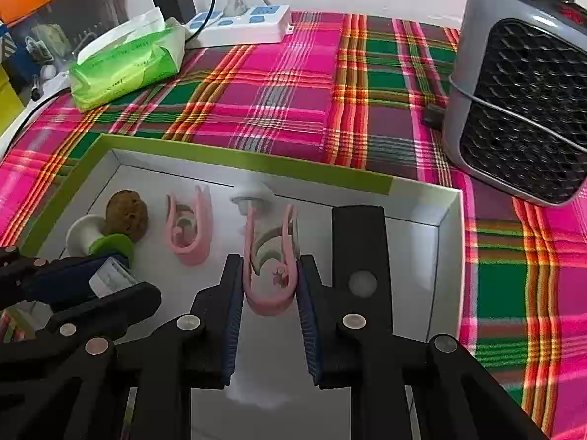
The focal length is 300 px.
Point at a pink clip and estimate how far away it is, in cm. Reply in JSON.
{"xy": [190, 250], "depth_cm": 15.3}
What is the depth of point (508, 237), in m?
0.142
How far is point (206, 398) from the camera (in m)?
0.119
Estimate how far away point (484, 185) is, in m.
0.167
